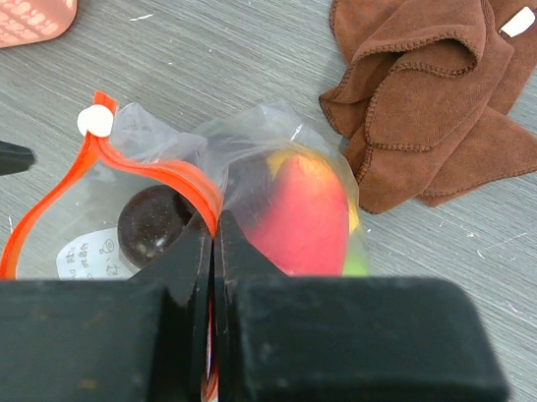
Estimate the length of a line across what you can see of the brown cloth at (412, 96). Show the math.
Physical size: about 16.8 cm
Edges: (321, 97), (518, 95)
Size in the image = sqrt((518 - 321)^2 + (97 - 95)^2) = 197 px
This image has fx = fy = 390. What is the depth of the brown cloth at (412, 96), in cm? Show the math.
Depth = focal length * physical size / size in the image = 390 * 16.8 / 197 = 33.3 cm
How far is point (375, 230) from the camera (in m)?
0.348
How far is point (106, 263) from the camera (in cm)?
27.7
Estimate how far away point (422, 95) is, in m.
0.307
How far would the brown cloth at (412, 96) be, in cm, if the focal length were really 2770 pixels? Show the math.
Depth = focal length * physical size / size in the image = 2770 * 16.8 / 197 = 236.2 cm
